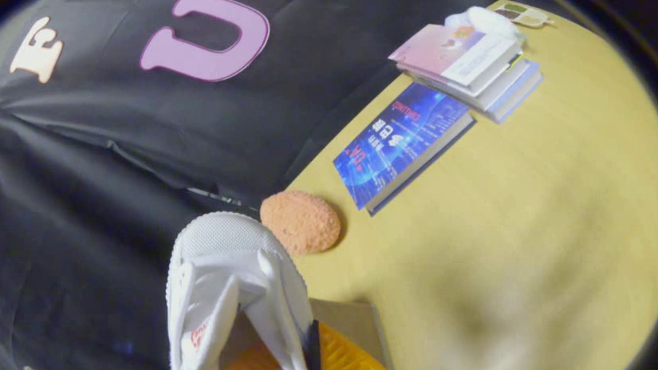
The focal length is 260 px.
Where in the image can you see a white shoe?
[223, 290]

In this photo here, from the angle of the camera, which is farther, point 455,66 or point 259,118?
point 259,118

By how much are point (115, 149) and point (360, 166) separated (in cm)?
72.2

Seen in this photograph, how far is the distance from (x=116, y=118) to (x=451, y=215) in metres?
0.878

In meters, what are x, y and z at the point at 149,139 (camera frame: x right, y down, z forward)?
(-0.520, -0.180, 0.638)

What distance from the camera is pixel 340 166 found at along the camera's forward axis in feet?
1.756

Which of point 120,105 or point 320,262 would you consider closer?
point 320,262

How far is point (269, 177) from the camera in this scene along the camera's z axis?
82.9cm

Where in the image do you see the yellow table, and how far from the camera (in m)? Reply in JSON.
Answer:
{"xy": [530, 234], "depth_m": 0.242}

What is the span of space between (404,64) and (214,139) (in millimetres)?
555

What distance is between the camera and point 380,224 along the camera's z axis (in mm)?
434

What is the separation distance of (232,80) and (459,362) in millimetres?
812

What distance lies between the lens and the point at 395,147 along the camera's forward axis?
0.444 m

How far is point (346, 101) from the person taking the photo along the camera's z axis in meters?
0.737

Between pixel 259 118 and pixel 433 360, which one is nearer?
pixel 433 360

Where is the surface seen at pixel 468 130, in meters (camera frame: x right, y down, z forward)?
(0.231, -0.113, 0.385)

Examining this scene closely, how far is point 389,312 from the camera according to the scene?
1.083 feet

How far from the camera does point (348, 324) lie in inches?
11.05

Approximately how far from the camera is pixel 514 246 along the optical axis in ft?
0.826

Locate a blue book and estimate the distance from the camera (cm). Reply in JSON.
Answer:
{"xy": [401, 143], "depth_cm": 43.6}
